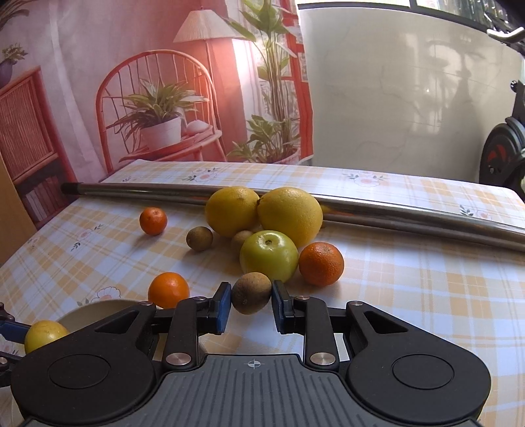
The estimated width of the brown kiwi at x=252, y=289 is 1.0 in.
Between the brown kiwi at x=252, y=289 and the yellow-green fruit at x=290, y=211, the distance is 4.1 in.
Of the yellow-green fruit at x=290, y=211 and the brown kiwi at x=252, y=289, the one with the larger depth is the yellow-green fruit.
